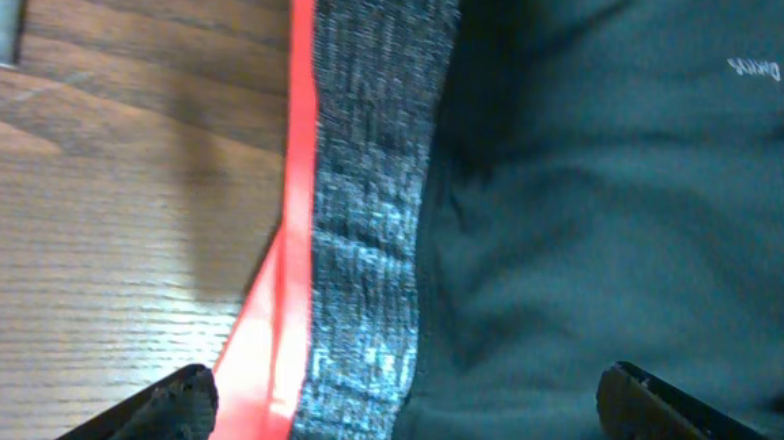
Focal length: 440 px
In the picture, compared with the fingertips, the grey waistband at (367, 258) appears higher.
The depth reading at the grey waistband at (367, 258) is 141 millimeters.
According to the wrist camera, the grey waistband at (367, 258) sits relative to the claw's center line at 2 millimeters up.
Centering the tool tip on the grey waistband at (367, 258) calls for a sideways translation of 13 millimeters to the left.
